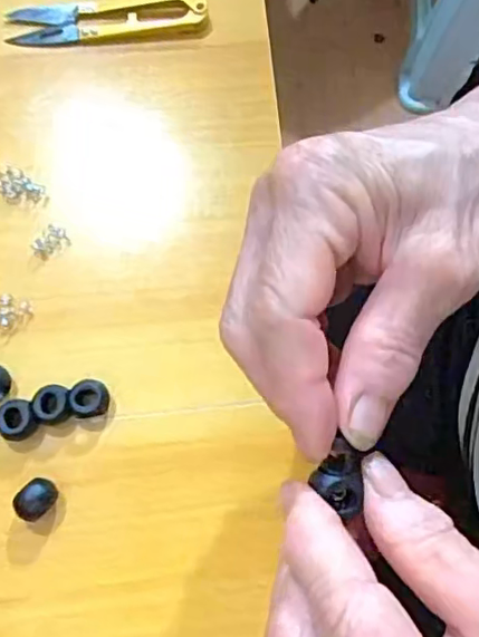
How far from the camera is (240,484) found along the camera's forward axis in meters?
0.29

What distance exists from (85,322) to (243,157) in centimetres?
11.5

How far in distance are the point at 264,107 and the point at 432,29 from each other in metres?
0.57

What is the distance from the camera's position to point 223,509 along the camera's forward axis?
28.9cm

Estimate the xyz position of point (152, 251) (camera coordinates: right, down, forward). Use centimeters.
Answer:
(-4.3, -3.3, 32.3)

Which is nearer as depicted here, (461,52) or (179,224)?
(179,224)

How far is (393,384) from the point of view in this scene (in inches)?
7.39

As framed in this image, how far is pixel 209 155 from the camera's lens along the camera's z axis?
0.33m

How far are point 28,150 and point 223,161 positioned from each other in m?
0.10

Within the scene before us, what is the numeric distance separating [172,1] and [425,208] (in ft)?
0.78

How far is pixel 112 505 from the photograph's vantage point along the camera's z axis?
0.959 feet

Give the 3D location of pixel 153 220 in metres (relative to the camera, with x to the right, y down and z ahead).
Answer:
(-0.043, -0.050, 0.327)

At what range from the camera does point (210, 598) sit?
283mm

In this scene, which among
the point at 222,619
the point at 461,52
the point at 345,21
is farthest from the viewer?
the point at 345,21

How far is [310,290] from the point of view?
0.18 meters

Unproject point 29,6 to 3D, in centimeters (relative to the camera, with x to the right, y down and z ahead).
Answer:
(-11.5, -17.1, 35.4)

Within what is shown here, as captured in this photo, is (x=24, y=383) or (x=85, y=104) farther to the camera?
(x=85, y=104)

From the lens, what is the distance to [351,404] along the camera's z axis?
187 mm

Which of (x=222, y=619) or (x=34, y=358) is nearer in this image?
(x=222, y=619)

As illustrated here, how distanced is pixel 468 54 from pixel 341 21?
22.0 cm

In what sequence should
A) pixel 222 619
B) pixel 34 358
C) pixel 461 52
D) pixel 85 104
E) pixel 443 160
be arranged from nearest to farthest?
pixel 443 160 < pixel 222 619 < pixel 34 358 < pixel 85 104 < pixel 461 52

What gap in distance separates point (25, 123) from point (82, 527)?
20.2cm

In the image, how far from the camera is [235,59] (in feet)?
1.14
